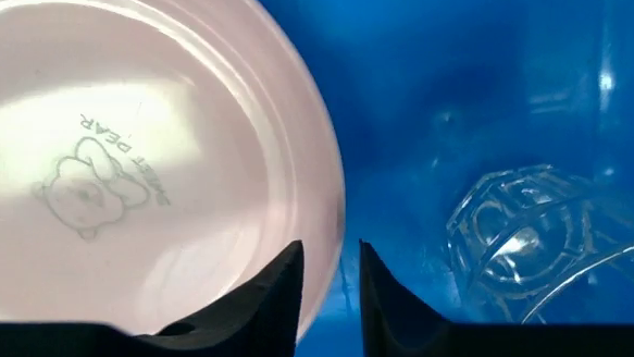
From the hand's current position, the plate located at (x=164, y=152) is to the left.
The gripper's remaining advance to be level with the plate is 0.04 m.
